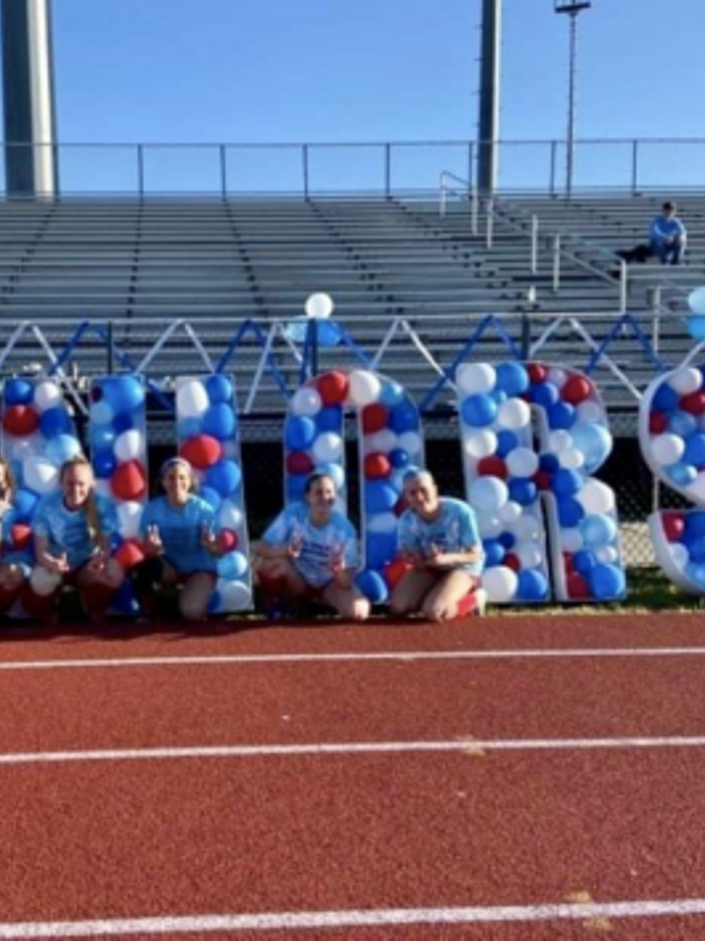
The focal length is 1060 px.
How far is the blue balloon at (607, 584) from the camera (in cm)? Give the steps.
Opposite edges: (607, 562), (607, 601)
Actual size: about 27.2 cm
Apparent size = 601 - 562 = 39 px
Depth = focal length * actual size / apparent size = 1060 * 27.2 / 39 = 739.3 cm
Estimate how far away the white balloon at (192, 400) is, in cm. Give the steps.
Opposite edges: (192, 377), (192, 417)
Actual size: about 28.2 cm
Apparent size = 417 - 377 = 40 px
Depth = focal length * actual size / apparent size = 1060 * 28.2 / 40 = 747.3 cm
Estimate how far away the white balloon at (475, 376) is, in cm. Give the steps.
Opposite edges: (455, 378), (496, 378)
Actual size: about 30.0 cm
Apparent size = 496 - 455 = 41 px
Depth = focal length * actual size / apparent size = 1060 * 30.0 / 41 = 775.6 cm
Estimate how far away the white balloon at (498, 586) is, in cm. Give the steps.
Opposite edges: (500, 565), (500, 603)
Actual size: about 26.6 cm
Apparent size = 603 - 565 = 38 px
Depth = focal length * actual size / apparent size = 1060 * 26.6 / 38 = 742.0 cm
